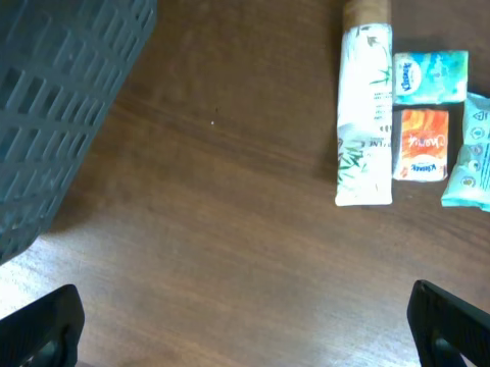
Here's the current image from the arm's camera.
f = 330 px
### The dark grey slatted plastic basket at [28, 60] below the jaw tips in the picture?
no

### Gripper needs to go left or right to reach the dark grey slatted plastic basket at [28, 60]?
left

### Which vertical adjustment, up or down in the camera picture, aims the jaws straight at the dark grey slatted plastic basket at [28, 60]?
up

